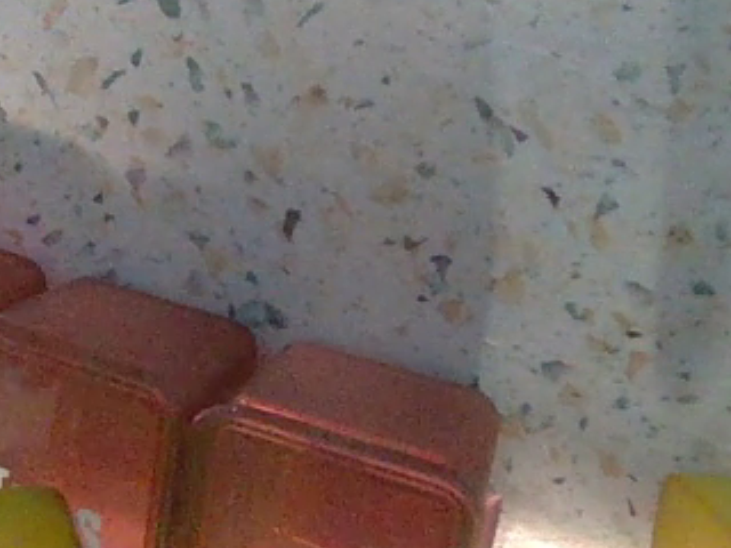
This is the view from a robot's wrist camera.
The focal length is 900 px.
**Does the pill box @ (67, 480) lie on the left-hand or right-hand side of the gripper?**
left

